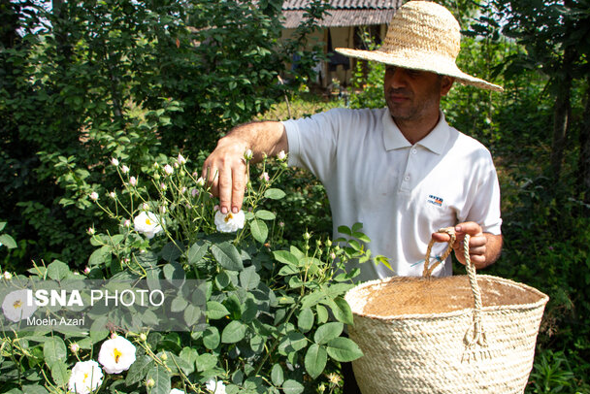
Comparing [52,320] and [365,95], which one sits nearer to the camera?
[52,320]

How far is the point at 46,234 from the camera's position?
309 cm

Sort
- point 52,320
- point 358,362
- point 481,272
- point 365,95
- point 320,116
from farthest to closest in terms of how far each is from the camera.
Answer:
point 365,95
point 481,272
point 320,116
point 358,362
point 52,320

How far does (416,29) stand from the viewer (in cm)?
172

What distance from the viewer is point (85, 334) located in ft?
3.27

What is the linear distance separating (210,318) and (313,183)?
2458mm

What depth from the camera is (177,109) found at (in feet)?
8.28

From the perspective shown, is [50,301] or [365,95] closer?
[50,301]

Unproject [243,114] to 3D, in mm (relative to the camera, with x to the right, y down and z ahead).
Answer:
(-334, -528, 2895)

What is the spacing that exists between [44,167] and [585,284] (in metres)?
3.51

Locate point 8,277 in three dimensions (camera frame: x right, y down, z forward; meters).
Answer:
(-0.69, 0.19, 1.08)

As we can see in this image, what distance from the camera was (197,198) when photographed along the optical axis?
3.99 feet

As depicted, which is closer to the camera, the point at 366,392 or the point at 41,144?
the point at 366,392

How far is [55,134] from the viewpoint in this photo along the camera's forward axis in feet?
9.53

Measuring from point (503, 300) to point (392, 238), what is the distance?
0.44m

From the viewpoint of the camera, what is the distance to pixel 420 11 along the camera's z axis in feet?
5.66

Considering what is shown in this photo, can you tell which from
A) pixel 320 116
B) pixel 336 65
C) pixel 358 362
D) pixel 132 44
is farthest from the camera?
pixel 336 65

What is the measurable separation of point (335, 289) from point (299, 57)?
2.36 m

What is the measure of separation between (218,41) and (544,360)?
106 inches

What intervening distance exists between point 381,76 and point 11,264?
12.9ft

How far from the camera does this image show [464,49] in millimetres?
5601

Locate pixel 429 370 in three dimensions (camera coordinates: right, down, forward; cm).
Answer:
(34, 44, 114)

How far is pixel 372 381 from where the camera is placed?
48.2 inches
